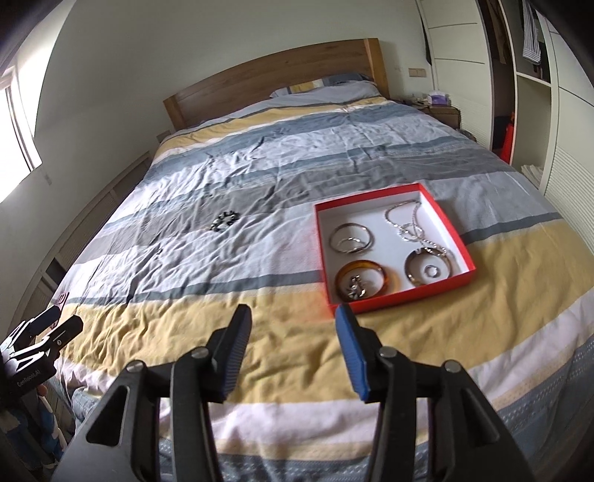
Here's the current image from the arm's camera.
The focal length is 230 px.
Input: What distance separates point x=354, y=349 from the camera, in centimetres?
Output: 8.0
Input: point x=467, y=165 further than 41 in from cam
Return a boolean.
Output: False
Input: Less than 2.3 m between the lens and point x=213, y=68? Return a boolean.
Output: True
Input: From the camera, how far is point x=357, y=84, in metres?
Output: 1.226
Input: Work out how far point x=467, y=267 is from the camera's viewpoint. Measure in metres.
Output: 0.247
